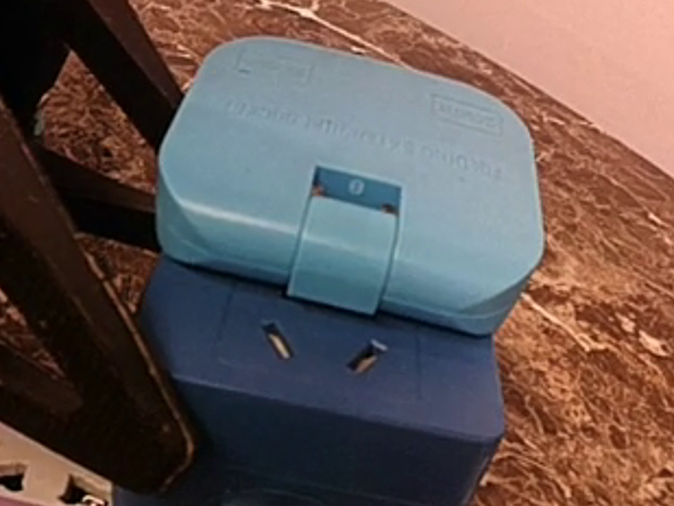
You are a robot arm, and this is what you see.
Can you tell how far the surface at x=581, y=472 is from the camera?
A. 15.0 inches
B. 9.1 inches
B
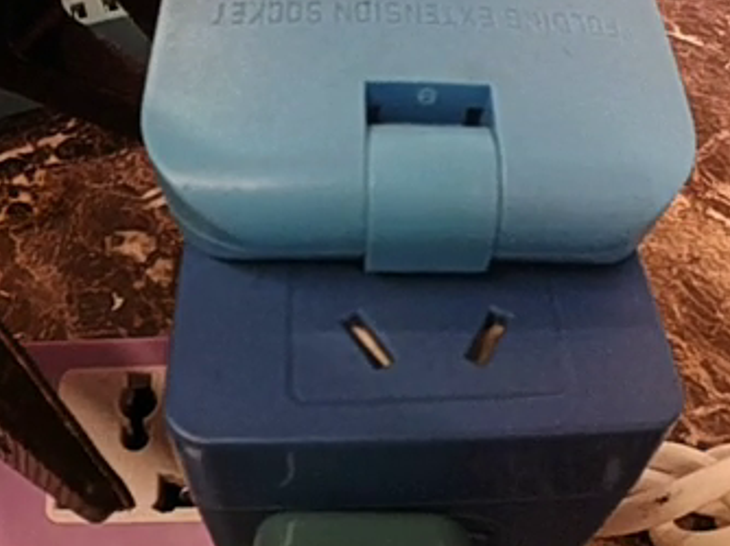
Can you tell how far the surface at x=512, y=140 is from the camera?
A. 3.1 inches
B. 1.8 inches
A
